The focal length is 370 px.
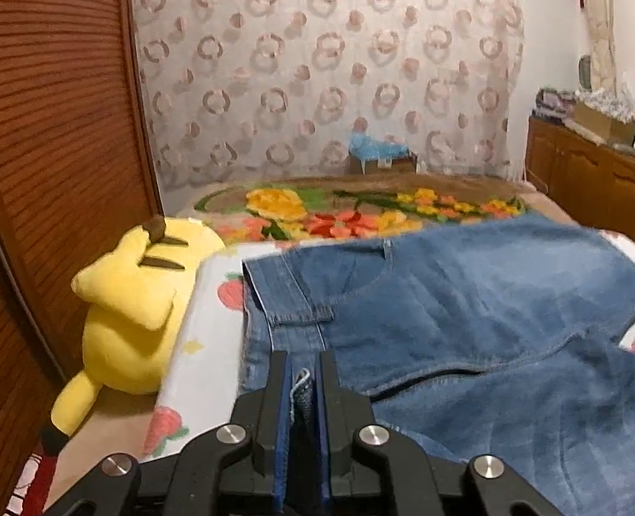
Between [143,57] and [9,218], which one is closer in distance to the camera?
[9,218]

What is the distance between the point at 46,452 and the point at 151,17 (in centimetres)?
212.1

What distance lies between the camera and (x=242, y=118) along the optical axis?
196.0cm

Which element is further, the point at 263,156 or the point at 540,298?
the point at 263,156

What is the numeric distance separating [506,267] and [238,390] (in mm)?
326

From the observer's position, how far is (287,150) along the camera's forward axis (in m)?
2.07

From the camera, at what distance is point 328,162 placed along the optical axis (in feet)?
6.92

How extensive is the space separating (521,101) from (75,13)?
2.33 m

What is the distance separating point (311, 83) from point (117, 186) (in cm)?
134.0

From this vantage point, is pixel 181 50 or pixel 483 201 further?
pixel 181 50

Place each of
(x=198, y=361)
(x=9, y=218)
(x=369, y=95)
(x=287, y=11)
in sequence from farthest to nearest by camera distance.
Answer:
(x=369, y=95) > (x=287, y=11) > (x=9, y=218) > (x=198, y=361)

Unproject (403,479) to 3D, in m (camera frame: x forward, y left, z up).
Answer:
(0.062, -0.017, -0.043)

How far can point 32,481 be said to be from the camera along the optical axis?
0.36m

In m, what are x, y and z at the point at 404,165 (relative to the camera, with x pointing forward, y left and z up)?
(1.934, -0.476, 0.505)

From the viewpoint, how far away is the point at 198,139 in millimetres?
2005

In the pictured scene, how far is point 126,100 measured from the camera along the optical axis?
0.97 metres

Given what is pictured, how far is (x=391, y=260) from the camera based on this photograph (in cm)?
39.0

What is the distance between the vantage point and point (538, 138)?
1.96m

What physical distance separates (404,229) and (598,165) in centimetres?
126.3

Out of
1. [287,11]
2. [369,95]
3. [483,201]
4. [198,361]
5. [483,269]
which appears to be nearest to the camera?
[198,361]

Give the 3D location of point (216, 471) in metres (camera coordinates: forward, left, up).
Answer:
(0.064, 0.020, -0.043)

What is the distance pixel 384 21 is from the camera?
5.699 feet

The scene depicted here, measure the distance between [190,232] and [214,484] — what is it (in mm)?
709
